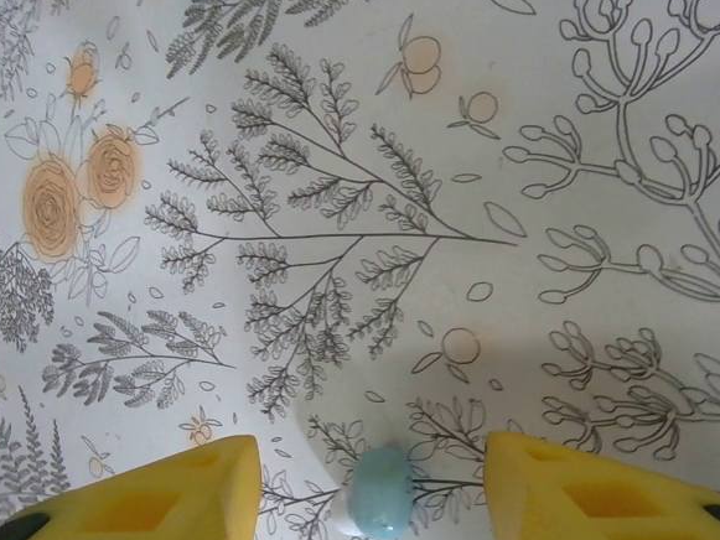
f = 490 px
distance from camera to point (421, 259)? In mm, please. 117mm.
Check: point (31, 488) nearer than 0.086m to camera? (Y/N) N.
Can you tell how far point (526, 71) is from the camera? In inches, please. 4.1in.
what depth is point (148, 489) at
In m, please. 0.071m.
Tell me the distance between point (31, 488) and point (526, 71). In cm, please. 25.5cm.
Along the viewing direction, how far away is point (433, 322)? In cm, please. 11.7cm.
